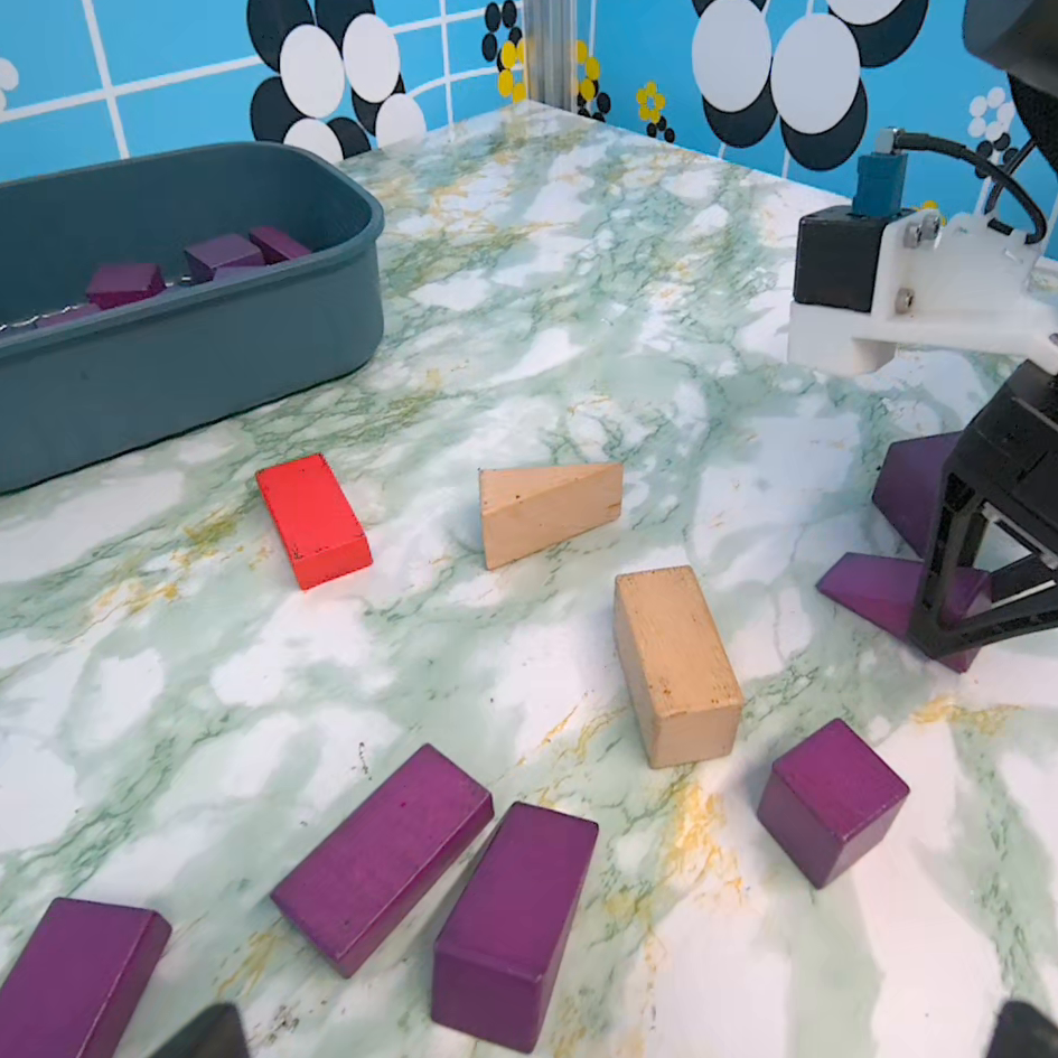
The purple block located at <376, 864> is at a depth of 213 mm.
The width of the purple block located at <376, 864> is 32 mm.
